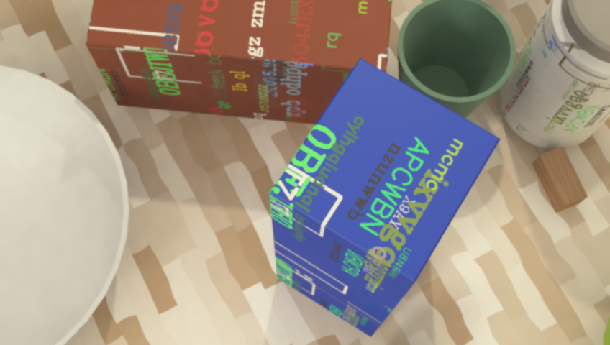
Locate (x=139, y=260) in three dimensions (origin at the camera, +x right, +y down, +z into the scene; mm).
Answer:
(-104, 55, 535)

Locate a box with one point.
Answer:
(236, 53)

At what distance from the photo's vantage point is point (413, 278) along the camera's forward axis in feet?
1.10

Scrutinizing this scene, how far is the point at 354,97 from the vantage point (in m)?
0.36

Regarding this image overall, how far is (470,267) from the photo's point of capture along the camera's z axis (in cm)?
53.7

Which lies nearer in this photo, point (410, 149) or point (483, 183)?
point (410, 149)

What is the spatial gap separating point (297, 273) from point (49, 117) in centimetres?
19.0

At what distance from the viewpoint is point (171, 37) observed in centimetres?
47.8

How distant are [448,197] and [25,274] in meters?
0.30

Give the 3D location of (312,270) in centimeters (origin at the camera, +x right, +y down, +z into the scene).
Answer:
(0.4, 5.1, 44.1)

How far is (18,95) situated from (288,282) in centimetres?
20.5

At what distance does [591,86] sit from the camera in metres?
0.46

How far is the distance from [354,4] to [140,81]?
0.14 m

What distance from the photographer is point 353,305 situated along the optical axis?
0.46 meters

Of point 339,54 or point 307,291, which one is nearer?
point 339,54

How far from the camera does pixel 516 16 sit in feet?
1.93

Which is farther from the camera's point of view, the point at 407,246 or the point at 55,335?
the point at 55,335

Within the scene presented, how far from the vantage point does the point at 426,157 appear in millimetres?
352
